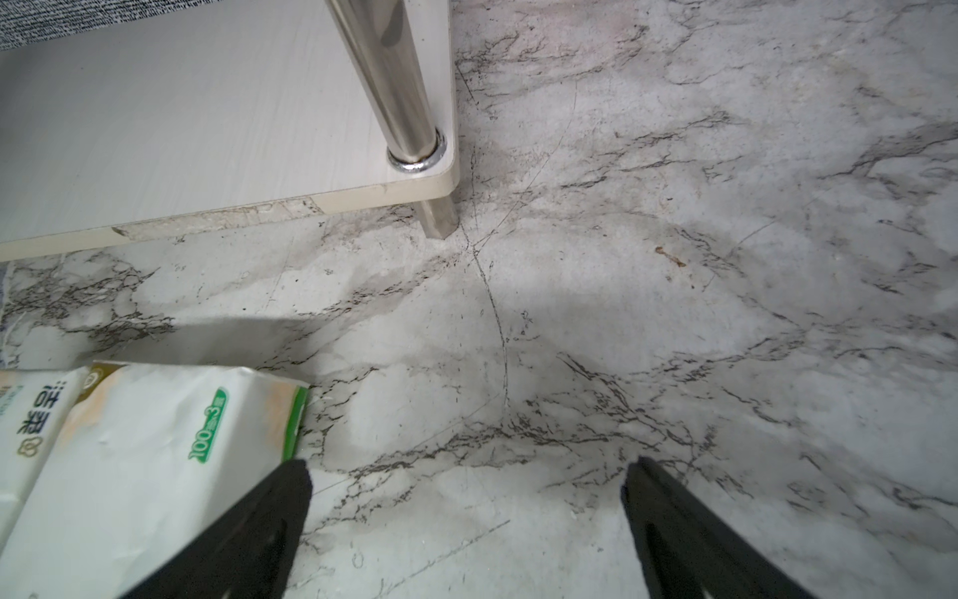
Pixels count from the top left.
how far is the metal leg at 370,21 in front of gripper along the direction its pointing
7.8 cm

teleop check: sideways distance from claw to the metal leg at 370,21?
left by 3.4 cm

